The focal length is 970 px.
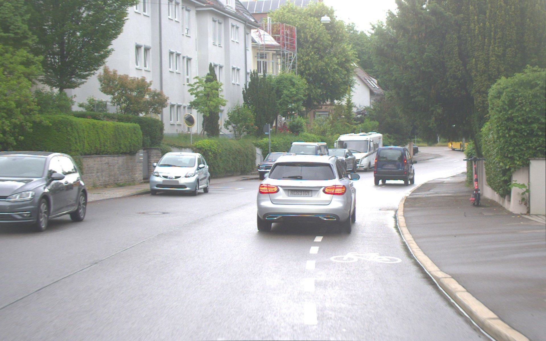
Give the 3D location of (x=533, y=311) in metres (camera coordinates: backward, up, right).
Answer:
(-8.76, -1.29, 2.36)

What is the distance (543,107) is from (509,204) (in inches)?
139

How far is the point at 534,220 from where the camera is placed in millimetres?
19734

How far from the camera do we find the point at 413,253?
14.7 metres

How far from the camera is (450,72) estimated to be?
29.8 meters

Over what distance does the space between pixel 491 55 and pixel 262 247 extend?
15450 mm

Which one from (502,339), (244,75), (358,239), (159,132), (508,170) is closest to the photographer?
(502,339)

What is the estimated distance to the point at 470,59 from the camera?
29.9 m

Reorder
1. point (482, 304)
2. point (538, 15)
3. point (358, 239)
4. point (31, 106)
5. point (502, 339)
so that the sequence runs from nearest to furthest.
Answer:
point (502, 339) < point (482, 304) < point (358, 239) < point (538, 15) < point (31, 106)

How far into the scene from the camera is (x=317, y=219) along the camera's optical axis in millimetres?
17155

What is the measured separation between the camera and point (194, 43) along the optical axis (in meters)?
56.1

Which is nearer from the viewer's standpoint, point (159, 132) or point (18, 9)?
point (18, 9)

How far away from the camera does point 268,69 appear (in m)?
76.3

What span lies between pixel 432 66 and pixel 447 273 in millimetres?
18390

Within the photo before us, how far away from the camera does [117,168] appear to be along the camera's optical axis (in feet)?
118

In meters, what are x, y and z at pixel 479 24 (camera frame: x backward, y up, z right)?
(-28.95, 4.23, 6.18)

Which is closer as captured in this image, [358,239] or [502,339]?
[502,339]

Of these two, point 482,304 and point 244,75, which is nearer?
point 482,304

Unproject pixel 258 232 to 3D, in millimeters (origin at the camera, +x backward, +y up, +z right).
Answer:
(-17764, -1187, -234)

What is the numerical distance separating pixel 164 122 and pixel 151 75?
2.39 meters

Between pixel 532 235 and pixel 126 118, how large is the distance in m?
28.0

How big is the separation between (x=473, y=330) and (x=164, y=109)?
34.9 m

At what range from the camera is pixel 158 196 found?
99.2ft
